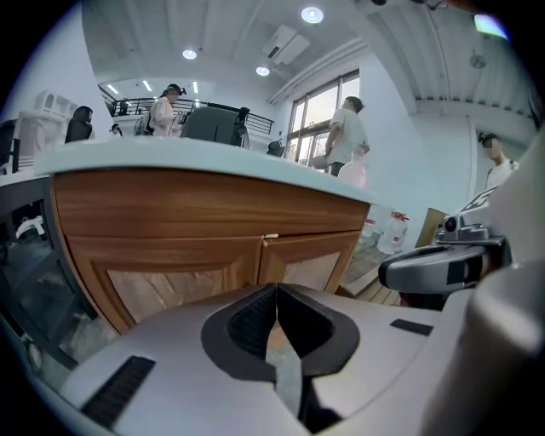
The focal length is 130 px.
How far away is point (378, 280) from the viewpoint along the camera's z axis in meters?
0.931

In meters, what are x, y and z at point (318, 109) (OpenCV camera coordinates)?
(1.541, -3.903, 3.569)

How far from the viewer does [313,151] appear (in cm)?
389.4

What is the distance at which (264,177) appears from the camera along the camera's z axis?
0.410 ft

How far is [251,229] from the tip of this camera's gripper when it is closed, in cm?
7.3

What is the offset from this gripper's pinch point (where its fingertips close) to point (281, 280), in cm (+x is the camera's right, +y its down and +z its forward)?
(0.5, 5.5, 10.8)

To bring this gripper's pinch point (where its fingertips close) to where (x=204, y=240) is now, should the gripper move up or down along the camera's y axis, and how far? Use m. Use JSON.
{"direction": "up", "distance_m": 0.031}

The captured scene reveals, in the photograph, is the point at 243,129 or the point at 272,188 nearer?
the point at 272,188

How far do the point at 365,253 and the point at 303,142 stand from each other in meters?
4.410

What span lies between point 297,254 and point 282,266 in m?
0.032

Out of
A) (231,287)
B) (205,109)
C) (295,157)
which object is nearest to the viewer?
(231,287)

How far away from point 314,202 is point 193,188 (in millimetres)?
162

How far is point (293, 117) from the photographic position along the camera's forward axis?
15.702 feet

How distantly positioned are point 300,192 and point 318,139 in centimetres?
462.2

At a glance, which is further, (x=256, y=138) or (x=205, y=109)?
(x=256, y=138)

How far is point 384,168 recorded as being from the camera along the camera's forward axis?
1.905 metres

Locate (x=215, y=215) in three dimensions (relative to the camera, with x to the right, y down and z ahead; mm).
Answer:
(-63, -6, 130)

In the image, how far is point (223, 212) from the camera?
0.134 meters

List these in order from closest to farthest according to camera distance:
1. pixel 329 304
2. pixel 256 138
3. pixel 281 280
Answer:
pixel 329 304
pixel 281 280
pixel 256 138

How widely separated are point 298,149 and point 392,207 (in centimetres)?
383.6

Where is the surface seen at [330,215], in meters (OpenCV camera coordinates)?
(0.103, -0.010, 0.223)

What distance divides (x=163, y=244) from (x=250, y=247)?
4.04 inches

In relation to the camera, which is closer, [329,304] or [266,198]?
[329,304]

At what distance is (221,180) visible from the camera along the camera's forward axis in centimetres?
12.2

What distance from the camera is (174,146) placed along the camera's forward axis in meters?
0.080

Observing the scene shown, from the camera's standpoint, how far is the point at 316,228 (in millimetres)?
217

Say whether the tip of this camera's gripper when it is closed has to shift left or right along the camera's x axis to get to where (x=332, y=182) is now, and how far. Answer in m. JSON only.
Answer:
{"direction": "right", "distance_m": 0.075}
